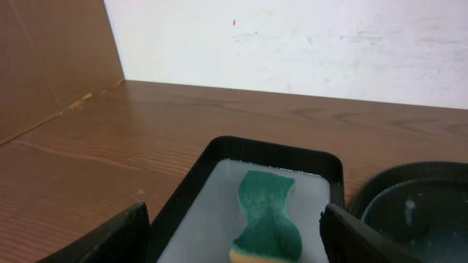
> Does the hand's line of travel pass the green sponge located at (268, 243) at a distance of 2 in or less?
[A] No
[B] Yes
[A]
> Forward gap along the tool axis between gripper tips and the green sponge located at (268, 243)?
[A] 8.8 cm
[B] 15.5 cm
[A]
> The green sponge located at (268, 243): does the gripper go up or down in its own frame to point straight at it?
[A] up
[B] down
[B]
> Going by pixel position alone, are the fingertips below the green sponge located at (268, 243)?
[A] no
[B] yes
[A]
